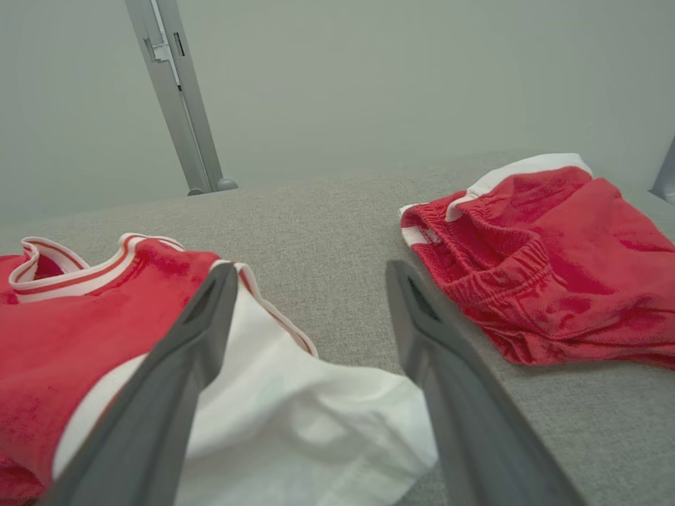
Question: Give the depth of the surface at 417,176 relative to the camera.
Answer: 39.6 cm

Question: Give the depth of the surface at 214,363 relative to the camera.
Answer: 8.5 cm

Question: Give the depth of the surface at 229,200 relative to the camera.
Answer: 38.2 cm

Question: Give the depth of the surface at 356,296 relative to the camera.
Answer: 24.7 cm

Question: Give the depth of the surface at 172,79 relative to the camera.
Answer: 59.2 cm

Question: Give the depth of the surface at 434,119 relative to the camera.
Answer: 71.1 cm

